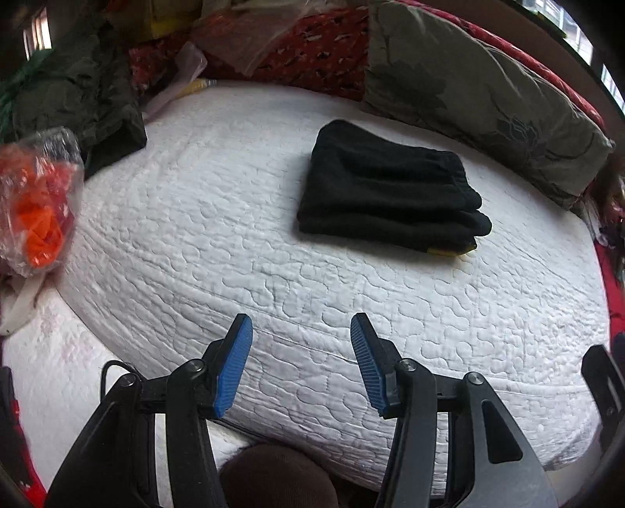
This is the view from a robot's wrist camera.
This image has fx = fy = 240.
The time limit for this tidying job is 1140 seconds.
In this picture, how far from the camera is the black pants located at x=387, y=195?
=> 0.213 meters.
More than 0.12 meters between the camera and the white quilted bed located at x=234, y=250? Answer yes or no.
=> Yes.
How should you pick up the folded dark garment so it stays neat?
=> Grip all the layers together, gently
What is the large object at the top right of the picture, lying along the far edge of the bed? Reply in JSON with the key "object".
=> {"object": "pillow"}
Which lies at the greater depth: the spot at x=283, y=60 or the spot at x=220, y=326?
=> The spot at x=283, y=60.
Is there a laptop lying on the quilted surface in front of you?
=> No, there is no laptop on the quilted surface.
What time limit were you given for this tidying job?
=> The time limit is 1140 seconds.
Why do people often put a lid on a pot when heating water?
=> A lid keeps the heat in, so the water boils sooner.
which of the spot at x=140, y=287 and the spot at x=228, y=367 does the camera see from farther away
=> The spot at x=140, y=287.
